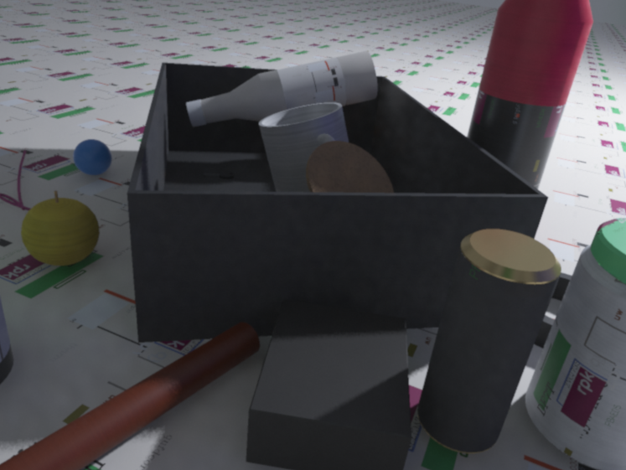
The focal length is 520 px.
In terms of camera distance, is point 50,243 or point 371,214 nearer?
point 371,214

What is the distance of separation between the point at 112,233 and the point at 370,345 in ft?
0.99

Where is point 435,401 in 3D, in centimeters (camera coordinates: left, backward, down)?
(-7.4, -31.9, 10.1)

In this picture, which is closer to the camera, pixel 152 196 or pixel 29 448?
pixel 29 448

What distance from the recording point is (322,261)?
1.251 feet

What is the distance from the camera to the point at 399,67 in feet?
4.83

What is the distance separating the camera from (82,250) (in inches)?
17.57

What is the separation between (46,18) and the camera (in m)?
1.61

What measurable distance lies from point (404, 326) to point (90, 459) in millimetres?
207

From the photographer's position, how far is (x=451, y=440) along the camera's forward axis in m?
0.32

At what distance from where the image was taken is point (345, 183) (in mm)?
436

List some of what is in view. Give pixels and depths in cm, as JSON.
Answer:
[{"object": "bottle", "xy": [292, 90], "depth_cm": 62.5}, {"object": "box", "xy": [333, 395], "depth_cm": 30.0}, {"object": "ball", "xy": [92, 157], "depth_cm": 60.7}]

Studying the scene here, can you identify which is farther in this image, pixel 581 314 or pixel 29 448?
pixel 581 314

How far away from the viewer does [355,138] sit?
76.6 centimetres

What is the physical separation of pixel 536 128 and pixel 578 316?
0.27 metres

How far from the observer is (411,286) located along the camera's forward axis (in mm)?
409

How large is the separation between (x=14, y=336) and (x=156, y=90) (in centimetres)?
28.3

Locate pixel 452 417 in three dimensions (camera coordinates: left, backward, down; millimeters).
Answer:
(-83, -312, 109)
